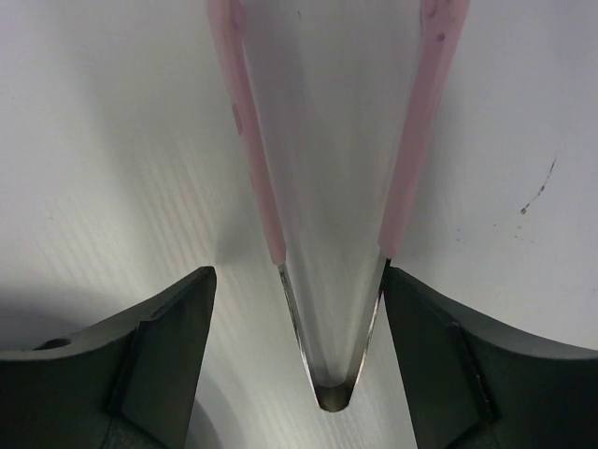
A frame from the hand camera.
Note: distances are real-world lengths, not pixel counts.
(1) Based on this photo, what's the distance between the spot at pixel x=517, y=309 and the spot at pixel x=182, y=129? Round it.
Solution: Looks like 16 cm.
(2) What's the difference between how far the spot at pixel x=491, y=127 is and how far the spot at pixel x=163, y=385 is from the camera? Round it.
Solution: Around 4 cm, I think.
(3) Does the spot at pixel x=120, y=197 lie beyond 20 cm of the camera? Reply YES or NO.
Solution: NO
